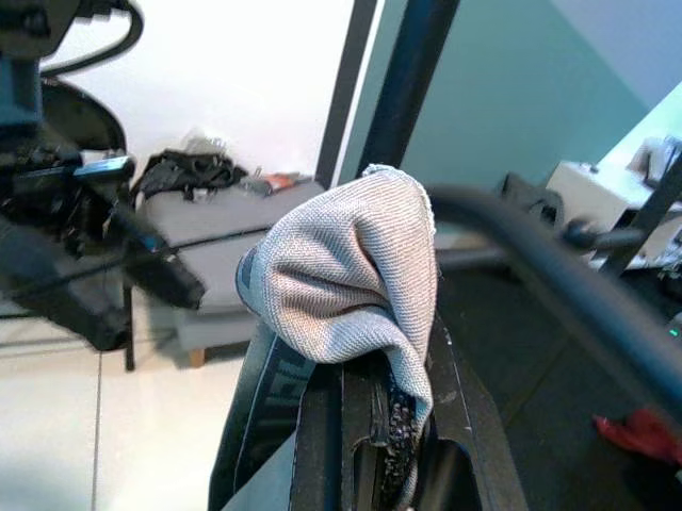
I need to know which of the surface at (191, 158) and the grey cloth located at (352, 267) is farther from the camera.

The surface at (191, 158).

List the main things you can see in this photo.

A gripper holding fabric, black robot parts, a grey padded seat with items on it, dark metal bars, a white desk and a red item on the floor.

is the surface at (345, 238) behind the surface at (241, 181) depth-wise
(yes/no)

No.

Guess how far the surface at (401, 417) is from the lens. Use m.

~0.070m.

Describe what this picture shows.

A black gripper holds a bunched piece of light grey fabric in a room with robotic equipment, a grey padded seat and a pale tiled floor.

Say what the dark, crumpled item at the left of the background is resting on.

On the grey padded seat.

